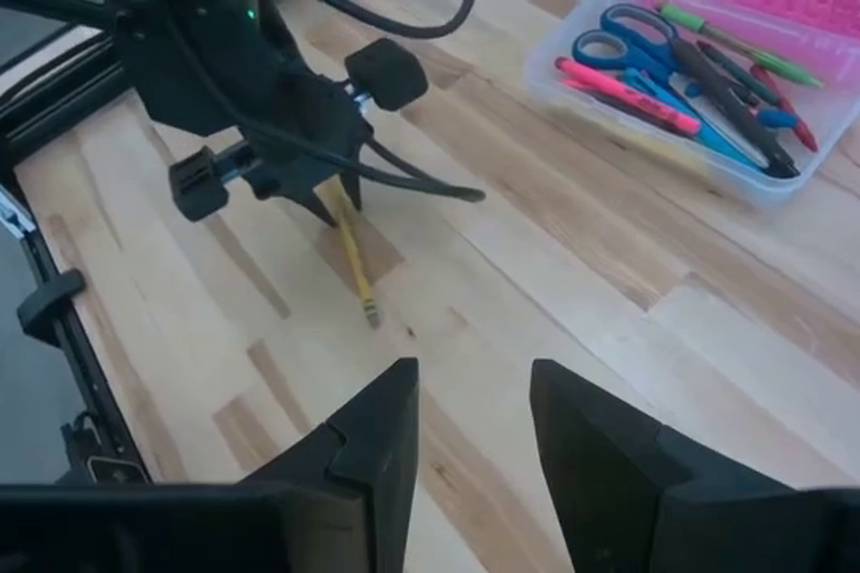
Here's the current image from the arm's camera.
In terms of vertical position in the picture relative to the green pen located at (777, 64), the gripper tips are further down.
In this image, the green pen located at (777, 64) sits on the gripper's right.
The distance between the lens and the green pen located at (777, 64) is 15 inches.
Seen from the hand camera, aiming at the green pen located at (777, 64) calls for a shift up.
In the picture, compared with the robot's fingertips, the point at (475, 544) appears lower.
